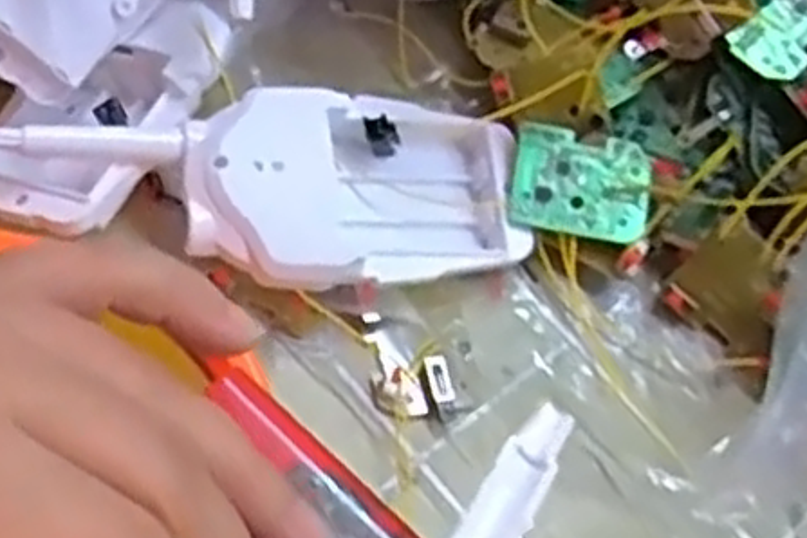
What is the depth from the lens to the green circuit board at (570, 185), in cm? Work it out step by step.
Edges: (511, 173), (650, 196)
True span parallel to the image plane ~ 4.5 cm
Apparent span = sqrt((650 - 511)**2 + (196 - 173)**2) = 141 px
Focal length ~ 1160 px
Depth = focal length * true span / apparent span = 1160 * 4.5 / 141 = 37.0 cm
